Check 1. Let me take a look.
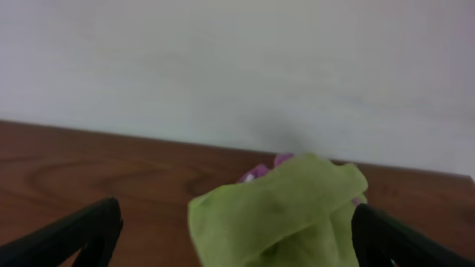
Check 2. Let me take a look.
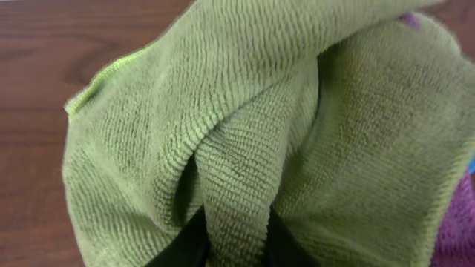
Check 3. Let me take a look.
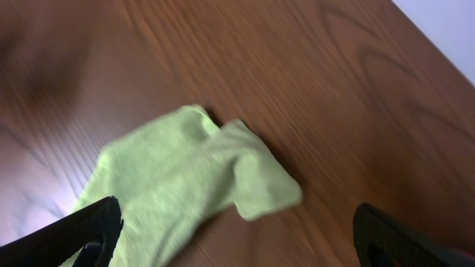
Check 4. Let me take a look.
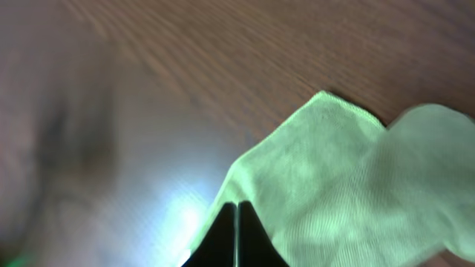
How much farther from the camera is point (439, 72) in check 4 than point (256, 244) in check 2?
14cm
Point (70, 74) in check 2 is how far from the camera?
roughly 21cm
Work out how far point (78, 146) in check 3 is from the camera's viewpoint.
roughly 29cm
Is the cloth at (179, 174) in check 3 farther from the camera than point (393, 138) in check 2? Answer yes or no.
yes
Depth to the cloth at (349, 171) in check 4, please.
roughly 21cm
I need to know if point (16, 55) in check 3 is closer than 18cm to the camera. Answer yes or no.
no
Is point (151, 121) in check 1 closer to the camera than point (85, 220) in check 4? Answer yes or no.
no
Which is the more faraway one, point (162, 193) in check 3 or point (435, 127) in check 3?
point (435, 127) in check 3
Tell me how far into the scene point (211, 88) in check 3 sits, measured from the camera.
roughly 32cm
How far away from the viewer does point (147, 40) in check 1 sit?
roughly 35cm
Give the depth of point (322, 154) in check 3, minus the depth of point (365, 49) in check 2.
20cm
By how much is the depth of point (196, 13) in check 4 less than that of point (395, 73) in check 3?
5cm
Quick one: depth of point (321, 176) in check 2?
roughly 11cm
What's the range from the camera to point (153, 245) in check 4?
roughly 28cm
